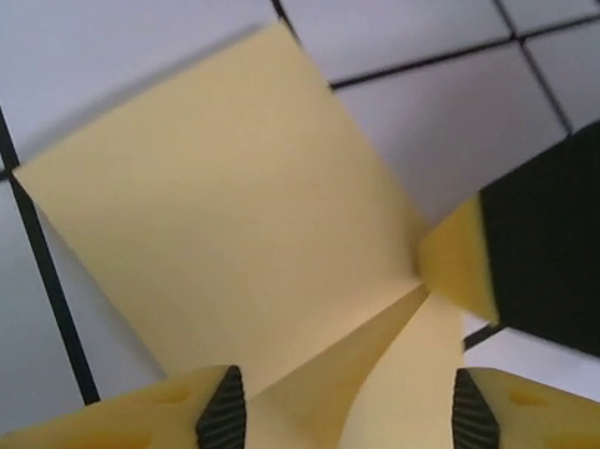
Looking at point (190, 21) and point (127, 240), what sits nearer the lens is point (127, 240).
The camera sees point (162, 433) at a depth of 7.3cm.
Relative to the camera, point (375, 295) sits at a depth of 18.9cm.
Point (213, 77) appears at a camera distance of 19.6cm.
